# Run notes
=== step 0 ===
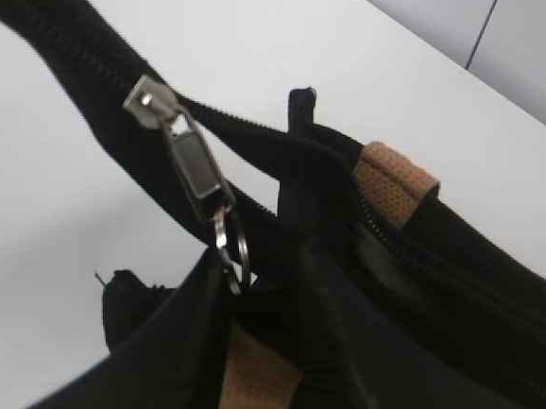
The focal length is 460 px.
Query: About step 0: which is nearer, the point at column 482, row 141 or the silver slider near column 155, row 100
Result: The silver slider near column 155, row 100
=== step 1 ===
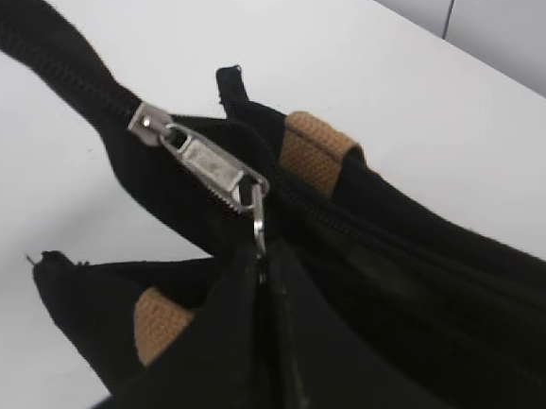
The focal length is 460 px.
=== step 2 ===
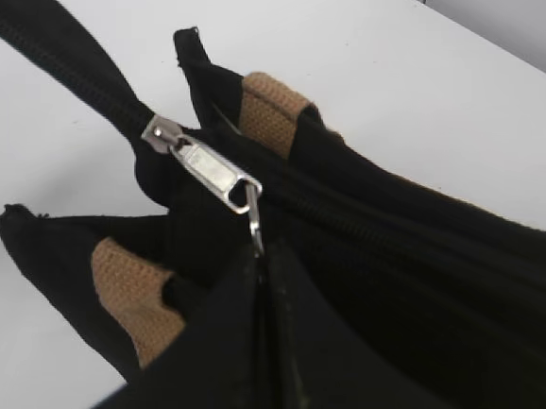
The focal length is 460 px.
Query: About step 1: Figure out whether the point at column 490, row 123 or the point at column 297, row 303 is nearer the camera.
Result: The point at column 297, row 303
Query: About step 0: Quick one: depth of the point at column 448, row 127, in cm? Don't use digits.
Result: Thirty-eight centimetres
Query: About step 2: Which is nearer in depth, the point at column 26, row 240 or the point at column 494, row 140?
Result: The point at column 26, row 240
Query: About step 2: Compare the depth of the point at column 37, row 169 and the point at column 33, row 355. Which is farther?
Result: The point at column 37, row 169
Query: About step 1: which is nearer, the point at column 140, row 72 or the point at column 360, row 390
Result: The point at column 360, row 390
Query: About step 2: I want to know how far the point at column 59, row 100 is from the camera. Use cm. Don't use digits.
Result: Forty-one centimetres
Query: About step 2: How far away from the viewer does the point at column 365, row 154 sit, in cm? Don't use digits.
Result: Thirty-five centimetres
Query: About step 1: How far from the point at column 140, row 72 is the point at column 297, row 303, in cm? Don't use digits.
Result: Thirty-nine centimetres
